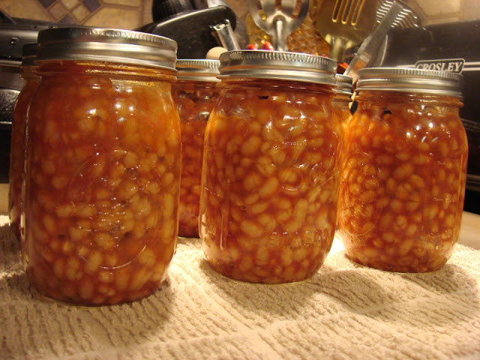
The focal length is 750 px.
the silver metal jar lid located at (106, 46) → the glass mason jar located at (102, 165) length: 5.8 cm
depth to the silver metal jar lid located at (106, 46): 36.6 cm
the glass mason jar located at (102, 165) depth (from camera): 37.2 cm
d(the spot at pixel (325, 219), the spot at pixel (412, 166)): 6.6 cm
